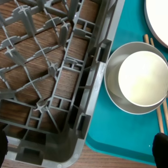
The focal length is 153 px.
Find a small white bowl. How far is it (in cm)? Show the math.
Location: (110, 77)
Edges: (137, 42), (137, 114)
Apparent size = 114 − 42 = 72 px
True size ≈ 11.7 cm
Distance from the camera = focal length × true size / apparent size = 153 × 11.7 / 72 = 24.9 cm
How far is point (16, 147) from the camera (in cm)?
18.2
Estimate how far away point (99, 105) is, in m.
0.28
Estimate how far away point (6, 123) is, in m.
0.24
